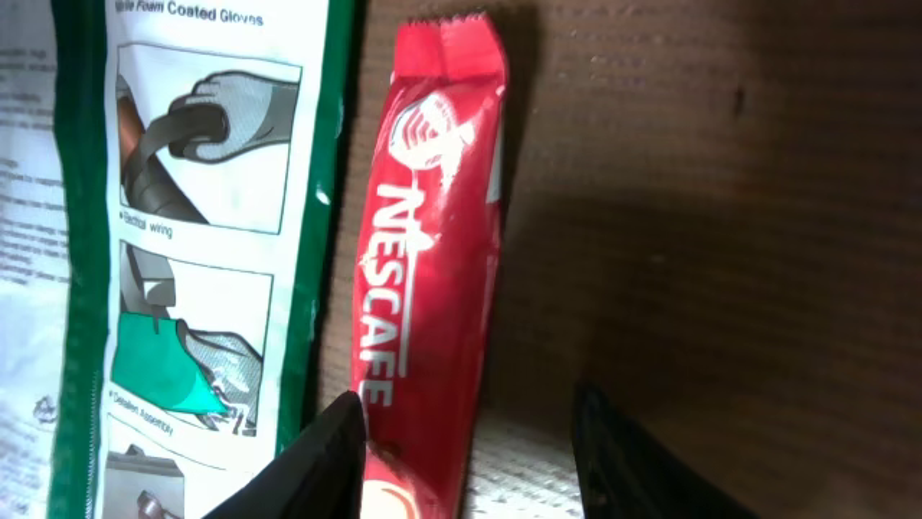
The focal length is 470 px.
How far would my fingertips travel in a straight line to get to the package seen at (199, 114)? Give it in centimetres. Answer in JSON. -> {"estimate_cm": 9.0}
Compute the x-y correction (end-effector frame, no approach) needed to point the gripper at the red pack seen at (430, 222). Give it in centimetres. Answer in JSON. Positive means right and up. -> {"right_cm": -0.5, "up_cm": 3.9}
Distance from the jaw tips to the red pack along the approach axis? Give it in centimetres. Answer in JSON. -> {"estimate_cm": 1.5}
